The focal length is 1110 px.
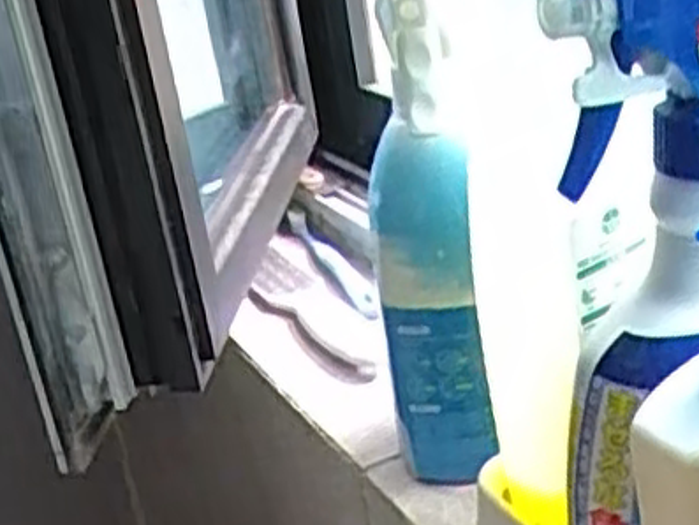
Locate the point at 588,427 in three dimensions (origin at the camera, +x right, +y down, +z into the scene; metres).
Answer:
(0.076, 0.052, 0.349)

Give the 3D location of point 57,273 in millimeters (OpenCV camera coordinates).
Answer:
(-130, 5, 507)

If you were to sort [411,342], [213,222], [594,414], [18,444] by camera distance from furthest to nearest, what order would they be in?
1. [18,444]
2. [213,222]
3. [411,342]
4. [594,414]

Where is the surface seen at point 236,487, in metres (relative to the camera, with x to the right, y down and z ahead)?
(-0.118, 0.236, 1.191)

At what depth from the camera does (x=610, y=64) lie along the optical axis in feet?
1.021

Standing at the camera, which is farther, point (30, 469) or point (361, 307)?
point (30, 469)

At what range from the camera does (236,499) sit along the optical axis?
3.960ft

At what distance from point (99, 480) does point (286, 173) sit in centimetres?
59.2

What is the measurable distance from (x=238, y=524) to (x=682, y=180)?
3.230 ft

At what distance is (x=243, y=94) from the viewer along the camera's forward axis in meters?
0.774

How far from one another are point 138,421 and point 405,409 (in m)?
0.657

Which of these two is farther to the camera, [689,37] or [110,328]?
[110,328]

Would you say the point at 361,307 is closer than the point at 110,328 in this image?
No

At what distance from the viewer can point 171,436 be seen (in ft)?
3.699

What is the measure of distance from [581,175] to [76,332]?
28.8cm

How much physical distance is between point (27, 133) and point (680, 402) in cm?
31.0

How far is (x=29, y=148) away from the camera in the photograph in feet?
1.616

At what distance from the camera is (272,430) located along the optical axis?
1.099 metres

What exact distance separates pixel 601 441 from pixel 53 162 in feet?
0.911

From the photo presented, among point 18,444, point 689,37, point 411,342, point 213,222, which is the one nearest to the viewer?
point 689,37

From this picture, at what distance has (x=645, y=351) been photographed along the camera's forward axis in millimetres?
342

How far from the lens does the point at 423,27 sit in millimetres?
414

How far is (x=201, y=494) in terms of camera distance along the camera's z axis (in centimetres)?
120.7
